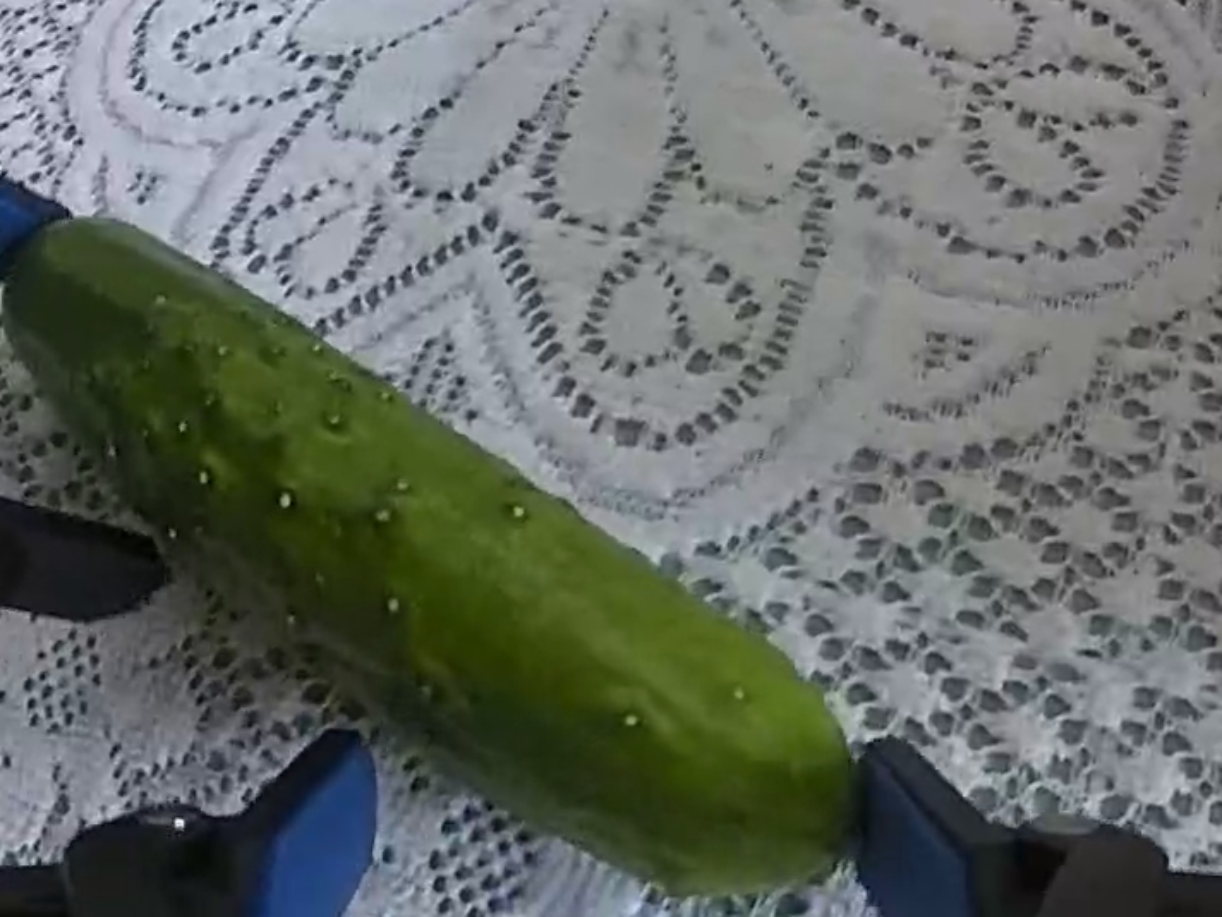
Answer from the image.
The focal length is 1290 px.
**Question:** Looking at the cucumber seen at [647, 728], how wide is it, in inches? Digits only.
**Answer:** 1.2

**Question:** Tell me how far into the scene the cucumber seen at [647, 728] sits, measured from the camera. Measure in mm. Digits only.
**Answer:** 129

